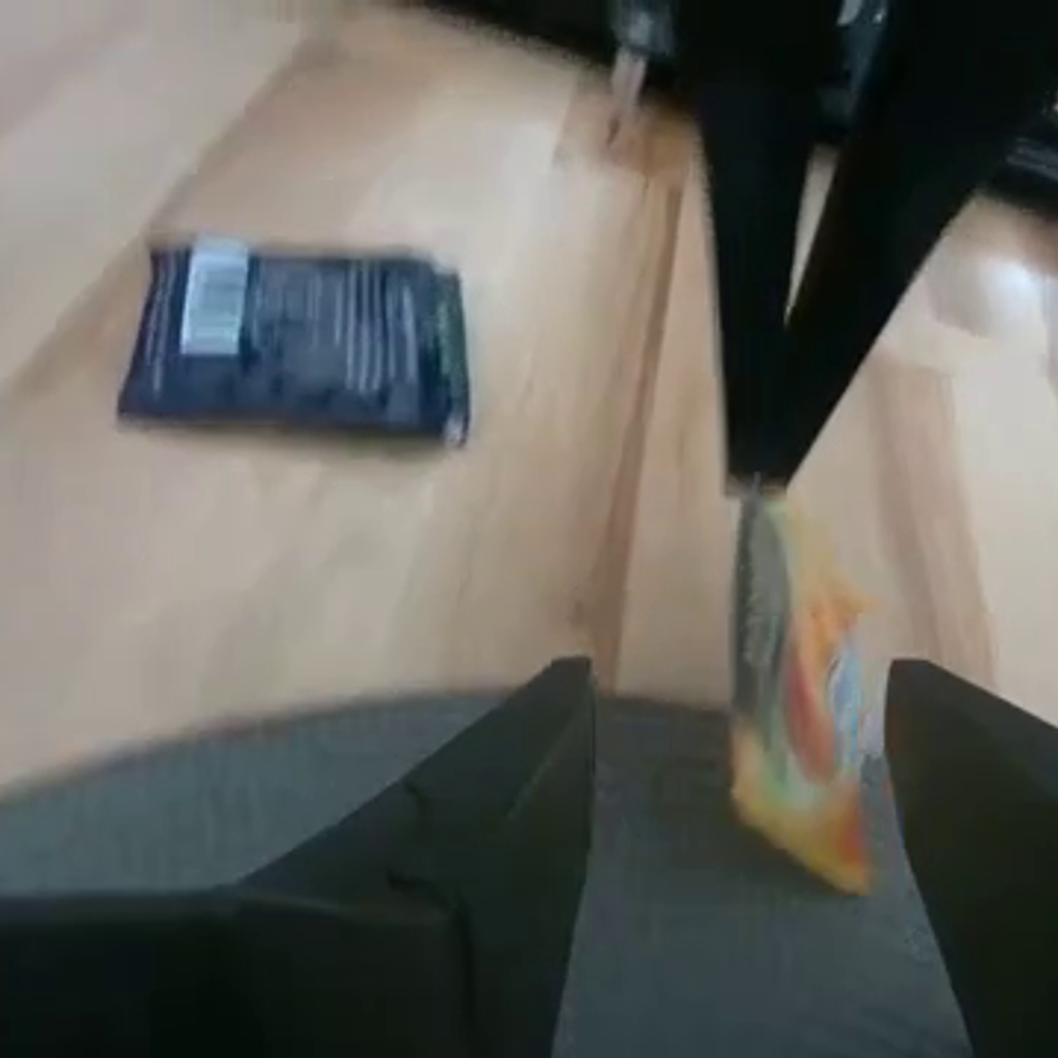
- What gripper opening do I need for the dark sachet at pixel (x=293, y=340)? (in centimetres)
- The breadth of the dark sachet at pixel (x=293, y=340) is about 7.1 cm.
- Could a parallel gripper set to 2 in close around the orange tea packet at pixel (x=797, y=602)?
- yes
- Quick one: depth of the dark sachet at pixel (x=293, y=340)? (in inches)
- Along the camera's viewing axis, the dark sachet at pixel (x=293, y=340) is 8.7 in out.
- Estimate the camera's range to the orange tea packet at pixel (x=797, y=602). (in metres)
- The orange tea packet at pixel (x=797, y=602) is at a depth of 0.152 m.
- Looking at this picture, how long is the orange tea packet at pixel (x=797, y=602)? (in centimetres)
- End to end, the orange tea packet at pixel (x=797, y=602) spans about 6.3 cm.
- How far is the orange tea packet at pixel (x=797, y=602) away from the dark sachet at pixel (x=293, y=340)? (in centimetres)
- In the real scene, the orange tea packet at pixel (x=797, y=602) and the dark sachet at pixel (x=293, y=340) are separated by 13.8 cm, point to point.
